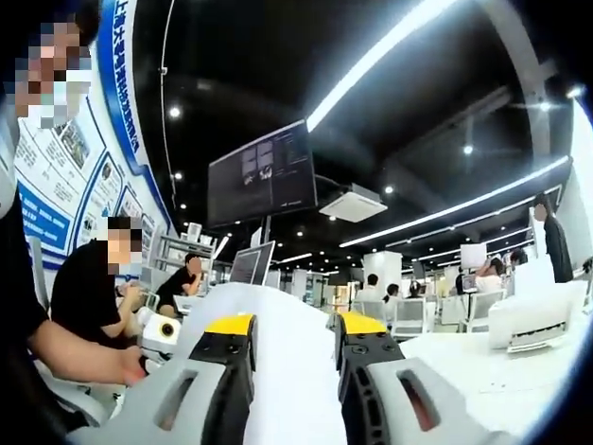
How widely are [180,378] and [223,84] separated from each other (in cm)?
250.9

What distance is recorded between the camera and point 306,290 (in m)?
5.069

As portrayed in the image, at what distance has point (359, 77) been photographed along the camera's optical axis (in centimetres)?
123.9

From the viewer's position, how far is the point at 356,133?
2.328 metres

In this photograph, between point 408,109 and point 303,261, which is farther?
point 303,261

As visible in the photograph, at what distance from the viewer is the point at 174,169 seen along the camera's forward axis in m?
3.218

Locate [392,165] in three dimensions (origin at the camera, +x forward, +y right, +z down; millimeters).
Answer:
(2736, 1489, -889)

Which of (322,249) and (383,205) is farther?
(322,249)

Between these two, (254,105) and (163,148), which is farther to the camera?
(163,148)

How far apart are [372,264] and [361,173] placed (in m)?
3.776

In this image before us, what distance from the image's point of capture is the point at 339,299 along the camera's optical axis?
4597mm

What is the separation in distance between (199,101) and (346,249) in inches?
197.30

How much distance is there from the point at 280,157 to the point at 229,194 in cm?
29.5

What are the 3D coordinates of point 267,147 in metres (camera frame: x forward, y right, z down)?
(0.769, -0.120, -0.308)

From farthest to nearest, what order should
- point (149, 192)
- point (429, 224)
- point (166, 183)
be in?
point (429, 224)
point (166, 183)
point (149, 192)

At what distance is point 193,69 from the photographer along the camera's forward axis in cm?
150.3

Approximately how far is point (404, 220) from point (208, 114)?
173.25 inches

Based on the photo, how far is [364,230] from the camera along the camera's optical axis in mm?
4883

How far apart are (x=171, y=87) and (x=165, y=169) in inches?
70.53

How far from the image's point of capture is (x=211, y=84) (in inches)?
68.82

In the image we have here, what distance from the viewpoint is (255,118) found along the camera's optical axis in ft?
7.394

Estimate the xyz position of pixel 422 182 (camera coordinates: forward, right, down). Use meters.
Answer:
(2.937, 2.198, -0.711)

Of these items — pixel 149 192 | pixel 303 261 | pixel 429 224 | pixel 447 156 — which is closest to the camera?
pixel 447 156
